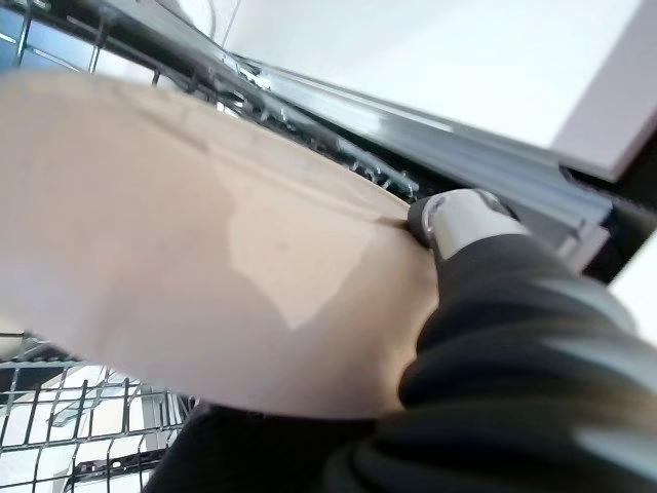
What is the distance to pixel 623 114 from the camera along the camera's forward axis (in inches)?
5.96

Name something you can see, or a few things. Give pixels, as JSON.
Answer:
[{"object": "rack wires", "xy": [62, 421]}, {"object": "plate", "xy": [196, 248]}]
